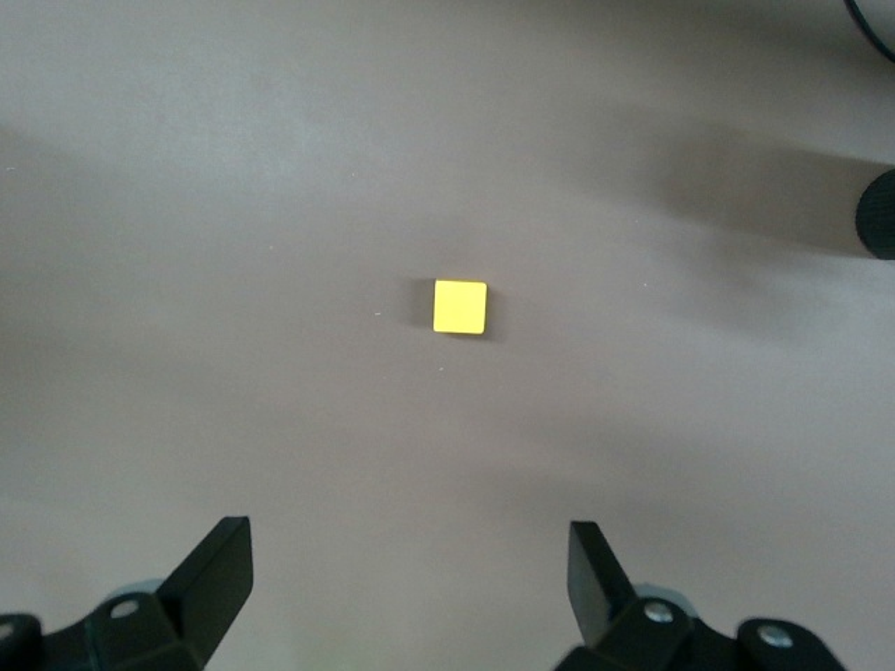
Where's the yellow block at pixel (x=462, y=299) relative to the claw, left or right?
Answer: right
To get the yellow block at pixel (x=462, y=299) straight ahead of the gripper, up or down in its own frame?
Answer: up
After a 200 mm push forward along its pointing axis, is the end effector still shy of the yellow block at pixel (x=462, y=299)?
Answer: yep
